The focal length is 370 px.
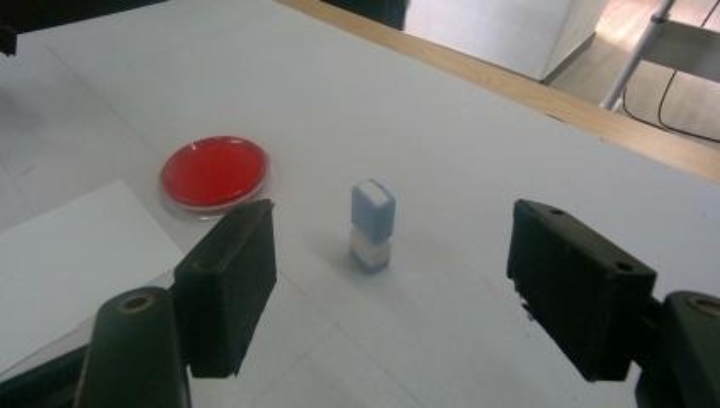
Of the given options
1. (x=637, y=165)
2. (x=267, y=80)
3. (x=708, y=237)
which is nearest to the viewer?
(x=708, y=237)

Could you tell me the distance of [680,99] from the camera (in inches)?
62.03

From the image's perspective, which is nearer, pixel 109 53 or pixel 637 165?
pixel 637 165

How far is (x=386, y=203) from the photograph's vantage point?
192mm

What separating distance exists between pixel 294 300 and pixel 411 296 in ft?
0.229

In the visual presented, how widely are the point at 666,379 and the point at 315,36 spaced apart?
49.5 centimetres

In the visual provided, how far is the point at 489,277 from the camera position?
233 mm

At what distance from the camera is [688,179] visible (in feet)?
0.996

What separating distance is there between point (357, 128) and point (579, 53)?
201.7 centimetres

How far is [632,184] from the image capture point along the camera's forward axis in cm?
29.7

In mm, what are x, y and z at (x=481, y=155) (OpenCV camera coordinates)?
(105, -41, 318)

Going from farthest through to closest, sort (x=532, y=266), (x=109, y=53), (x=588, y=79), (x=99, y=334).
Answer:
(x=588, y=79), (x=109, y=53), (x=532, y=266), (x=99, y=334)

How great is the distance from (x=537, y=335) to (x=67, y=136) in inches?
15.54

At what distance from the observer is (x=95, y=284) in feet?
0.723

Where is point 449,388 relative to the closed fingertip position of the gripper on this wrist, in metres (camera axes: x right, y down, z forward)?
(0.037, 0.087, 0.074)

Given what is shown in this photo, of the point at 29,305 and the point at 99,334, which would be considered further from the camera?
the point at 29,305

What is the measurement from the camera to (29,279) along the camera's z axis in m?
0.221

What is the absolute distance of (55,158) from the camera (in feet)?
0.978

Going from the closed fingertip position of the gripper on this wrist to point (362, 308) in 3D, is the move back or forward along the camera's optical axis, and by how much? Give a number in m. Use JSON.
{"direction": "forward", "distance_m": 0.103}

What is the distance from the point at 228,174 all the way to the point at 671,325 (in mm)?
262

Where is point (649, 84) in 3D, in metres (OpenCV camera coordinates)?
(1.355, -0.557, 1.708)

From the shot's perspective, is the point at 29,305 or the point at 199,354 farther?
the point at 29,305

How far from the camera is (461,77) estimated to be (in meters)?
0.454

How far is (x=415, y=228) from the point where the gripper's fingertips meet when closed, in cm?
15.0

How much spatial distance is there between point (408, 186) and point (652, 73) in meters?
2.122

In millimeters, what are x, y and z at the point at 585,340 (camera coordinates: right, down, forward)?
(45, 27, 73)

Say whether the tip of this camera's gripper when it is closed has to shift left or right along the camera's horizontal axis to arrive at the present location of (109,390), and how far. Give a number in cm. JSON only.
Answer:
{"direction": "left", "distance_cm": 4.0}
